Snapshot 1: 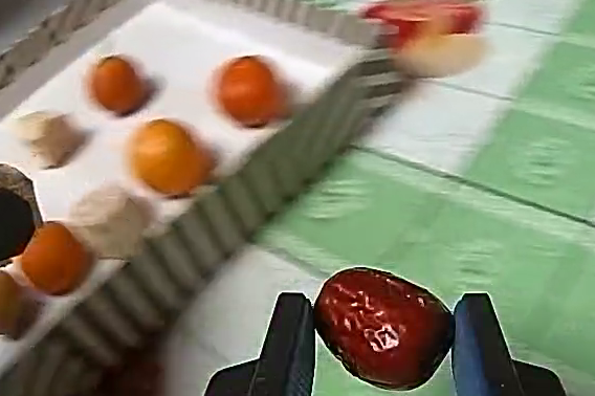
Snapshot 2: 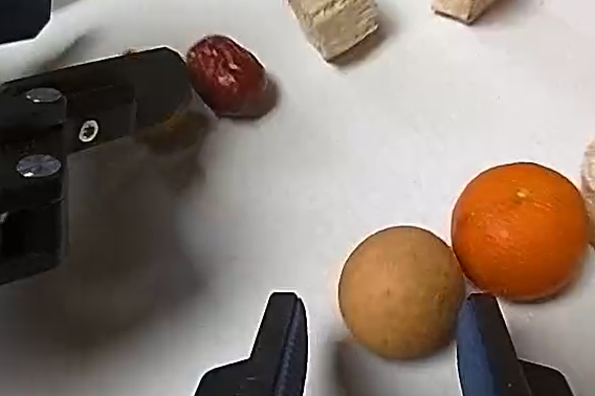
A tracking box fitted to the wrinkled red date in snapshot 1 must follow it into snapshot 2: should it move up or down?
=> Up
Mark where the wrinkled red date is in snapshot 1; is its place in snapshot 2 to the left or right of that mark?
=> Left
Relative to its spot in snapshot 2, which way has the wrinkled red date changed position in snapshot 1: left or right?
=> Right
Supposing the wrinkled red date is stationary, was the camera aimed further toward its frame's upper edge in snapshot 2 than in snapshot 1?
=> No
